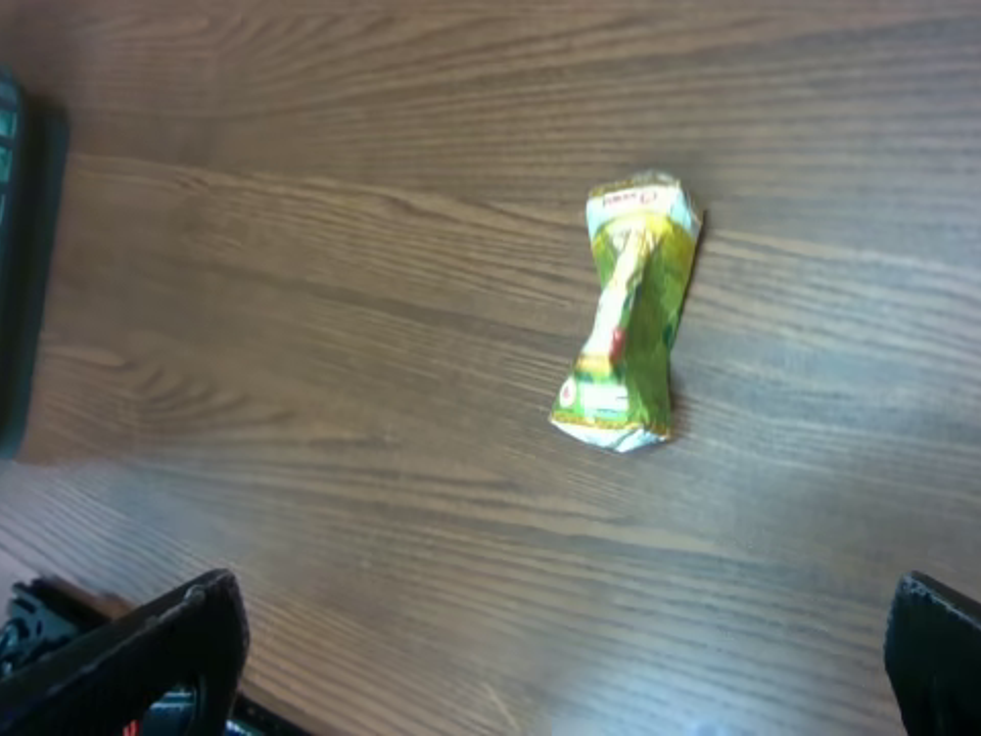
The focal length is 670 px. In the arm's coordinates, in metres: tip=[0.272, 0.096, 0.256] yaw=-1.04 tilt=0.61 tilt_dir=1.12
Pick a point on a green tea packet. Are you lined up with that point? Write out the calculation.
Green tea packet: pixel (612, 409)
Where the gripper would land if lowered vertically: (753, 466)
Error right in the picture: about -0.058 m
Error up in the picture: about 0.029 m
Picture right, in the arm's axes = (cos(yaw), sin(yaw)) = (cos(-1.04), sin(-1.04)) = (0.506, -0.862)
Picture up, in the arm's axes = (-sin(yaw), cos(yaw)) = (0.862, 0.506)
Move = error right * picture right + error up * picture up = -0.058 * (0.506, -0.862) + 0.029 * (0.862, 0.506) = (-0.004, 0.065) m
Target = tip + move = (0.272, 0.096) + (-0.004, 0.065) = (0.268, 0.161) m
Length of the move = sqrt((-0.004)^2 + 0.065^2) = 0.065 m
Lined up (within 0.02 m)? 0.065 >= 0.02, so no
